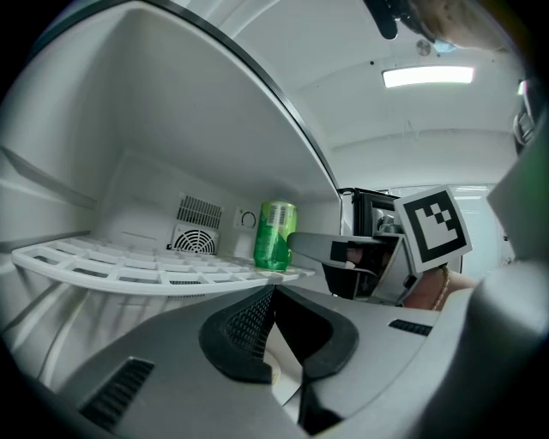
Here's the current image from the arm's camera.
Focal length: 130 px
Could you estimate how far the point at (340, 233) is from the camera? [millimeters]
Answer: Maybe 241 mm.
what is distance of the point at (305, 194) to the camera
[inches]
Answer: Approximately 9.7 in.
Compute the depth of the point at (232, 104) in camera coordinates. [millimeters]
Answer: 86 mm or so.
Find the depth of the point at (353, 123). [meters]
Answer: The camera is 1.882 m from the point at (353, 123).
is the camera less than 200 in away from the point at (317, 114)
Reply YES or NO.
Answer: YES
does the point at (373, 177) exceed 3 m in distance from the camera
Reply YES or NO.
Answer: NO
